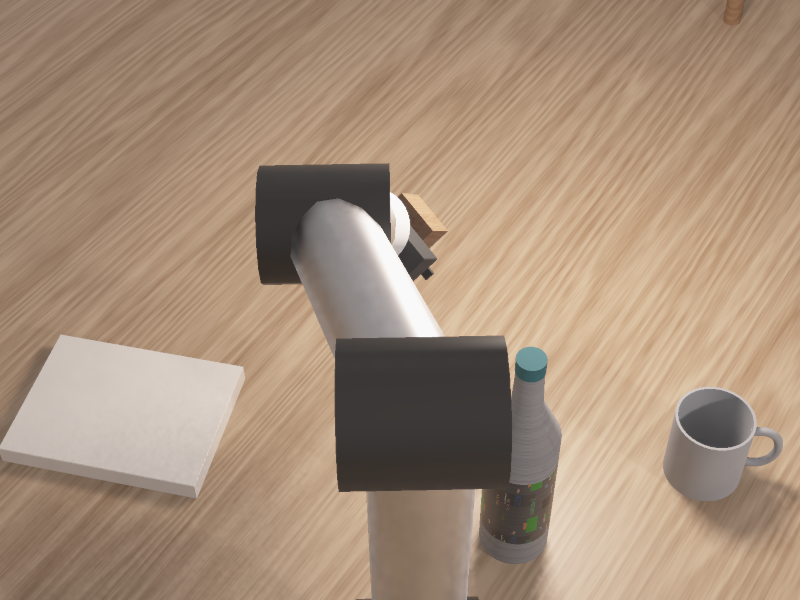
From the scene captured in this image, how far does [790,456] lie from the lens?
1.498m

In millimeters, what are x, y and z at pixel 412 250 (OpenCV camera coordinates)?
(12, -47, 1235)

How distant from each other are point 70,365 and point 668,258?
2.579 ft

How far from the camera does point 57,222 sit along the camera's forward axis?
5.823 ft

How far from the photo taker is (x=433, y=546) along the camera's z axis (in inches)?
37.26

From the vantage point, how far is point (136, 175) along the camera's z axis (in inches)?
72.44

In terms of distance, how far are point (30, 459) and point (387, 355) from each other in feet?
2.541

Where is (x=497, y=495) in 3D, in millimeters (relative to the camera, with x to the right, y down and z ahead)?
(100, 201, 1323)

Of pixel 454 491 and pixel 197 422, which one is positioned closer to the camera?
pixel 454 491

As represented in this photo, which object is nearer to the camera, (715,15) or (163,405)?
(163,405)

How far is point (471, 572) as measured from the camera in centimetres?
139.6

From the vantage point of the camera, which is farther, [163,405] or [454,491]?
[163,405]

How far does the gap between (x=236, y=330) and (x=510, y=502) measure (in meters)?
0.482

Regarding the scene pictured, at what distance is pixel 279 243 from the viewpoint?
1.086m

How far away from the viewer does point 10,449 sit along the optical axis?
4.862ft

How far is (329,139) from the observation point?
189.1 cm

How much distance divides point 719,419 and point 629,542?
0.597ft
